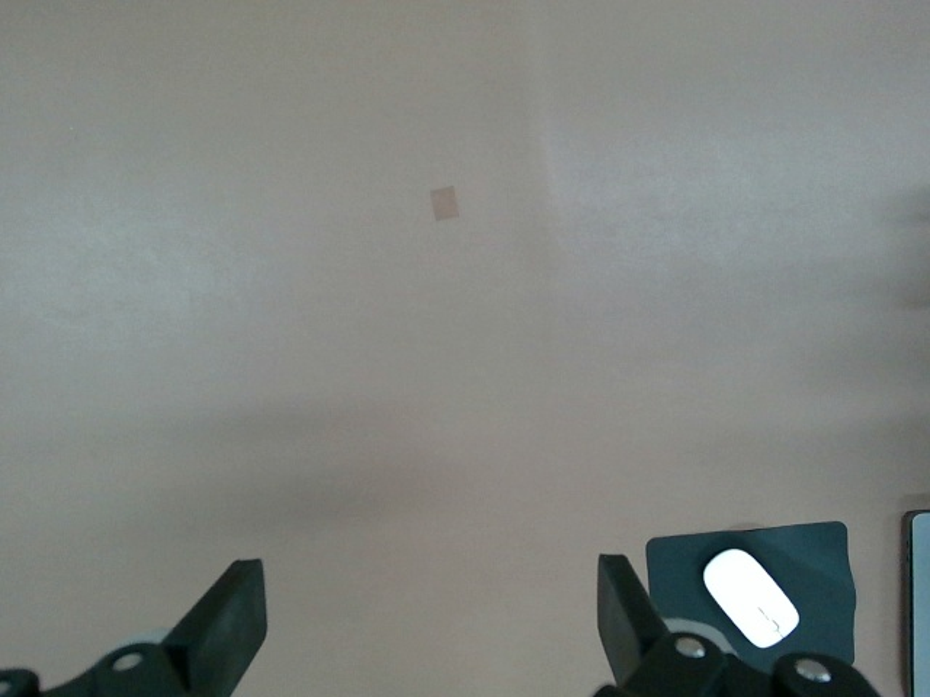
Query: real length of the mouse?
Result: 105 mm
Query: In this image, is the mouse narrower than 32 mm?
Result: no
